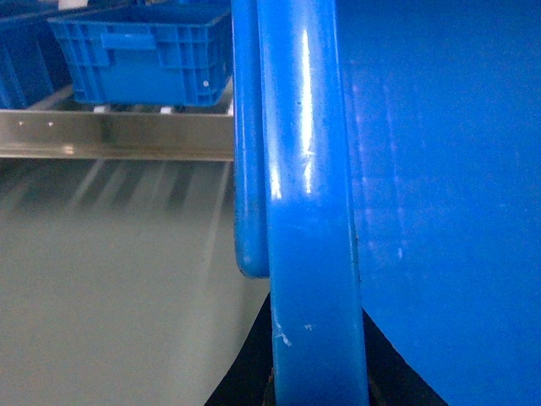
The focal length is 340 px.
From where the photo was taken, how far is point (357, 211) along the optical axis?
0.768ft

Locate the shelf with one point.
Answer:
(117,135)

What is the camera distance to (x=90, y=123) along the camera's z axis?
0.693 m

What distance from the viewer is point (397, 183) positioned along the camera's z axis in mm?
226

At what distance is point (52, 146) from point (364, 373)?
0.841 m

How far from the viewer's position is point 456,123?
22.9 cm

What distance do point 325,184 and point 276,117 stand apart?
0.72 inches

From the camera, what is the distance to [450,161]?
224 millimetres

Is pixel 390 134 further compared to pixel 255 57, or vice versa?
pixel 390 134

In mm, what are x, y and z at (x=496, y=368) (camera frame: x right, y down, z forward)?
(127, 93, 198)

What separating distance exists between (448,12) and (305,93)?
243 millimetres

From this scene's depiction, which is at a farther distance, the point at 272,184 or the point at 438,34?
the point at 438,34

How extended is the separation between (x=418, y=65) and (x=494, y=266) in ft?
0.475

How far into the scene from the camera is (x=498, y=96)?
23.9 cm

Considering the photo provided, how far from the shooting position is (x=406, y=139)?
0.746 feet

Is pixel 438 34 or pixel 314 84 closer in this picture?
pixel 314 84

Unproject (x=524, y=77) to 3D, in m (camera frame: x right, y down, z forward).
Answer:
(0.177, -0.096, 0.244)

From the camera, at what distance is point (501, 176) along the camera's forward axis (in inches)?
9.17
